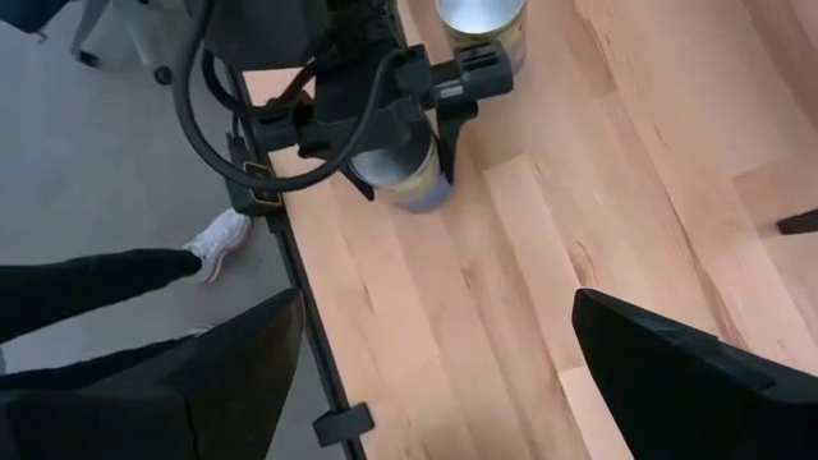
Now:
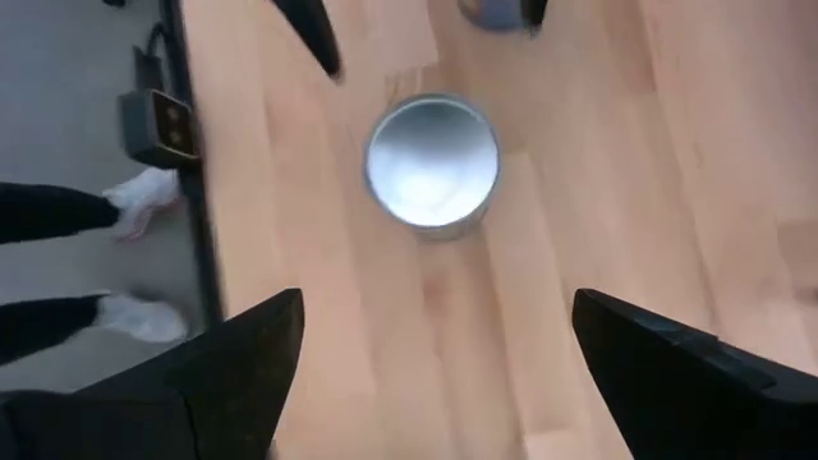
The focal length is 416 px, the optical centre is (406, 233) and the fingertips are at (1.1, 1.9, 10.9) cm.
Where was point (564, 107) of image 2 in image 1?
[547, 116]
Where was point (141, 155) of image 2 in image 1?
[243, 210]
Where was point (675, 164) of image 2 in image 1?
[641, 144]
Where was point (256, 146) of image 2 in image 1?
[321, 188]
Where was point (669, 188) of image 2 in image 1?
[640, 163]
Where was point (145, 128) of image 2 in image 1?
[245, 190]
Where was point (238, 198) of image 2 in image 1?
[312, 227]
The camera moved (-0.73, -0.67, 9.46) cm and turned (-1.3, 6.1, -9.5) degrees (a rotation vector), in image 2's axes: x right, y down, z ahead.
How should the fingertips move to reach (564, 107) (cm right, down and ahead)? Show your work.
Match in image 1: (547, 116)
Lens distortion: small
Without the rotation = (547, 116) rotated by (1.3, -6.1, 9.5) degrees = (517, 130)
Shift in x = 517 - 564 = -47 px
Pixels from centre = 517 - 406 = 111 px
Depth = (focal length * move right - pixels from centre * move ahead) / shift = (416 * (-0.73) - 111 * 9.46) / (-47) = (-303.68 - 1050.06) / (-47) = -1353.74 / (-47) = 28.8 cm
Right of the camera = (x - centre x) * depth / focal length = (564 - 406) * 28.8 / 416 = 10.9 cm
Down from the camera = (y - centre y) * depth / focal length = (107 - 233) * 28.8 / 416 = -8.7 cm
From the fingertips = (right, down, depth) - fingertips = (10.9, -8.7, 28.8) - (1.1, 1.9, 10.9) = (9.8, -10.6, 17.9) cm
Between the fingers? no
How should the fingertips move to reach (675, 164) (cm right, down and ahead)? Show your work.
Match in image 1: (641, 144)
Lens distortion: small
Without the rotation = (641, 144) rotated by (1.3, -6.1, 9.5) degrees = (598, 174)
Shift in x = 598 - 675 = -77 px
Pixels from centre = 598 - 406 = 192 px
Depth = (focal length * move right - pixels from centre * move ahead) / shift = (416 * (-0.73) - 192 * 9.46) / (-77) = (-303.68 - 1816.32) / (-77) = -2120 / (-77) = 27.5 cm
Right of the camera ≈ 18.0 cm
Down from the camera ≈ -4.7 cm
From the fingertips = (right, down, depth) - fingertips = (18.0, -4.7, 27.5) - (1.1, 1.9, 10.9) = (16.9, -6.6, 16.6) cm
Between the fingers? no
